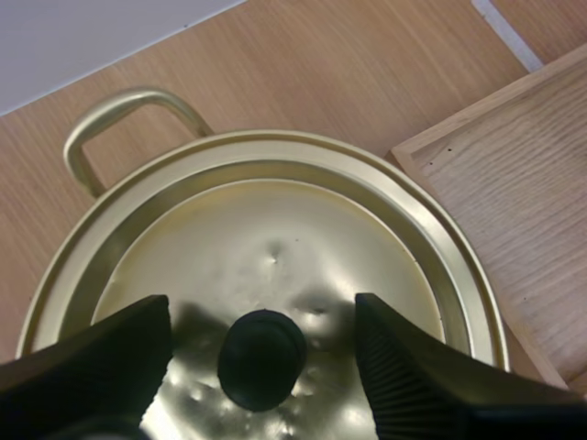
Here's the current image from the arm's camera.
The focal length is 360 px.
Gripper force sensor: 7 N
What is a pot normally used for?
A pot is normally used for cooking food.

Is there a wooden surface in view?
Yes, a wooden surface is in view.

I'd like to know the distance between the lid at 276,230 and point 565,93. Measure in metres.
0.215m

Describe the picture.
Two dark gripper fingers are on either side of a dark knob above a shiny gold-coloured pot with a loop handle, on a wooden surface.

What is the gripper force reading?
7 N

